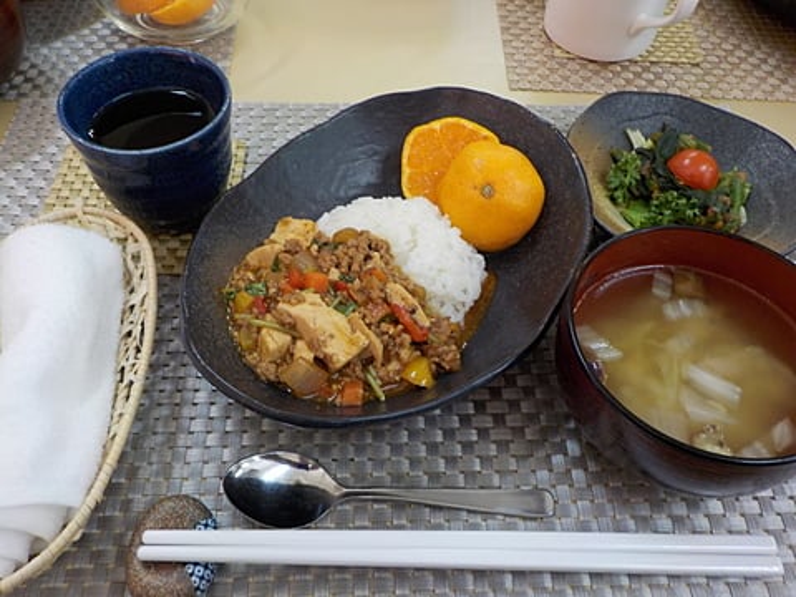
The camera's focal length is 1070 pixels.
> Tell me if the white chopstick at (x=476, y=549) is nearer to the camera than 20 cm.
nope
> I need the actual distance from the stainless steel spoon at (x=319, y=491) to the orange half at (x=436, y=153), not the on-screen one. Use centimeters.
They're about 18.7 cm apart.
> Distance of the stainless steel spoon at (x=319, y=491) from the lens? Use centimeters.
Somewhere near 42.2 cm.
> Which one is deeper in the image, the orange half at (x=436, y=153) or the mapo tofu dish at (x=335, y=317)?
The orange half is farther.
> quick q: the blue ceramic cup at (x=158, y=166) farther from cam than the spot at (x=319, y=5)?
nope
